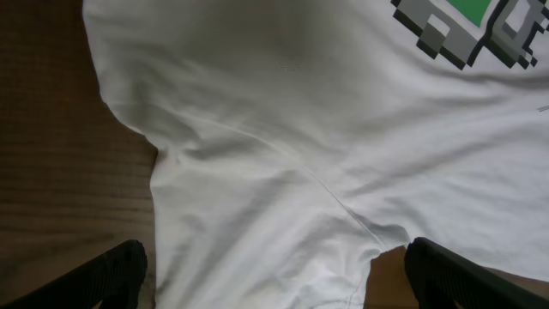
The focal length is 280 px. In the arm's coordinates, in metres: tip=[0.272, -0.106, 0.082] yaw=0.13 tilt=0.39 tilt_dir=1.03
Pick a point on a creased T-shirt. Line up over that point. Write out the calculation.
Creased T-shirt: at (340, 116)
Going straight down, the gripper lands at: (240, 184)
Error right in the image: about 0.068 m
Error up in the image: about 0.046 m
Image right, in the arm's axes = (cos(yaw), sin(yaw)) = (cos(0.13), sin(0.13)) = (0.992, 0.130)
Image up, in the arm's axes = (-sin(yaw), cos(yaw)) = (-0.130, 0.992)
Move = error right * image right + error up * image up = 0.068 * (0.992, 0.130) + 0.046 * (-0.130, 0.992) = (0.061, 0.054) m
Target = tip + move = (0.272, -0.106) + (0.061, 0.054) = (0.333, -0.052) m
Distance to move = sqrt(0.061^2 + 0.054^2) = 0.081 m
Lined up already (within 0.02 m)? 0.081 >= 0.02, so no
